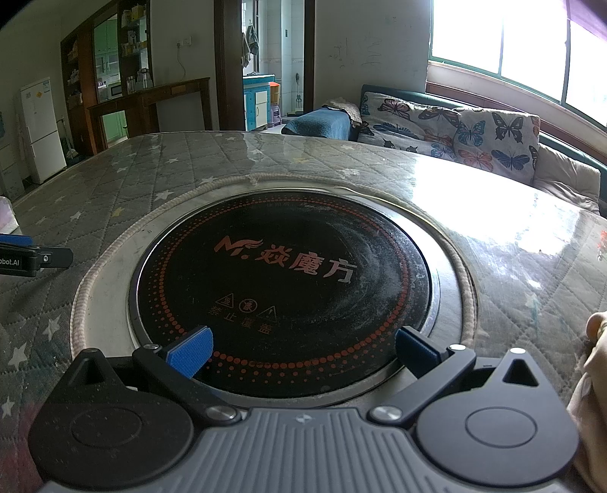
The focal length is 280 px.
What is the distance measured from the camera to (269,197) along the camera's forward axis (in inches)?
11.38

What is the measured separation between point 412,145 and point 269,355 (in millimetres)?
1524

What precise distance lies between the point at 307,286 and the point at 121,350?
0.420 feet

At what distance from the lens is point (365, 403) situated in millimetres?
125

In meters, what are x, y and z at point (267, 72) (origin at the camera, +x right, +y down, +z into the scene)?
(-0.510, -2.769, 3.364)

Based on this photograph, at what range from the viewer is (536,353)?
134mm

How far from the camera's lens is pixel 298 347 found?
15.0cm

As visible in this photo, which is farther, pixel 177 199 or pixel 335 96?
pixel 335 96

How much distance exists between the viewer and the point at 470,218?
26.5 centimetres

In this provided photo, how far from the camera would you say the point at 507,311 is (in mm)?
165

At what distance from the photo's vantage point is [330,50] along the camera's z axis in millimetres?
1512

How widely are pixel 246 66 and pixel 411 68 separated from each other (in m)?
2.320

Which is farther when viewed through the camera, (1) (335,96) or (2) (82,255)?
(1) (335,96)

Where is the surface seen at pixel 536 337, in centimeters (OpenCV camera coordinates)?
(16.4, 5.1, 14.4)

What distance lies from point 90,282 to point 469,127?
1.762m

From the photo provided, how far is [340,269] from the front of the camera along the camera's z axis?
7.94 inches

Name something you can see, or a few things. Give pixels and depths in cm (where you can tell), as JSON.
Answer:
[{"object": "round black induction hob", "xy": [284, 288], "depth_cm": 18.6}, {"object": "beige cloth", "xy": [592, 383]}]

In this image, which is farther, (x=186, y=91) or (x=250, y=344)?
(x=186, y=91)
